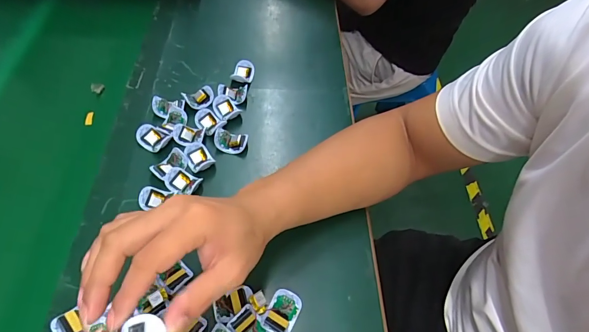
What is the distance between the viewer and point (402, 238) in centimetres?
58.0

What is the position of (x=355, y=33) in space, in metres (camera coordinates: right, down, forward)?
(0.147, -0.319, 0.841)

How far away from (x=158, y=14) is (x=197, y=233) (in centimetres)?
51.1

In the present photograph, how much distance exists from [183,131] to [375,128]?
248mm

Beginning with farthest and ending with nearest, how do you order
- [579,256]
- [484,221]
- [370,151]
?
[484,221], [370,151], [579,256]

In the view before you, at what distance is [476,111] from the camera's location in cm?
33.1

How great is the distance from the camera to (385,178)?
0.40 meters

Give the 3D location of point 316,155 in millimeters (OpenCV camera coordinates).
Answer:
(24, -12, 386)

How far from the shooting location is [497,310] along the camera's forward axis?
354 millimetres

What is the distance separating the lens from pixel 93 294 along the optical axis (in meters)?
0.23

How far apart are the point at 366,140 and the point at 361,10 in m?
0.39

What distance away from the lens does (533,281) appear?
11.76 inches

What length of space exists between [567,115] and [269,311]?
305 mm

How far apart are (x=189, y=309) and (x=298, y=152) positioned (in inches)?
10.94

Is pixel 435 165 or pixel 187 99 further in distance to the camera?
pixel 187 99

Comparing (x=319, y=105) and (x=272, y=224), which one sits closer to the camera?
(x=272, y=224)

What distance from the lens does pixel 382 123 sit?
0.42 m

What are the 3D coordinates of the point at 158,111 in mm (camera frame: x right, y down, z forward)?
(-188, -76, 485)

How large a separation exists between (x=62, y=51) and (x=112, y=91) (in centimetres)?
14.7

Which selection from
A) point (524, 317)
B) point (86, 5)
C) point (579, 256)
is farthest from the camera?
point (86, 5)

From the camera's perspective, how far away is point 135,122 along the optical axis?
478 mm

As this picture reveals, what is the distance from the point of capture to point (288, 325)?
34.2cm
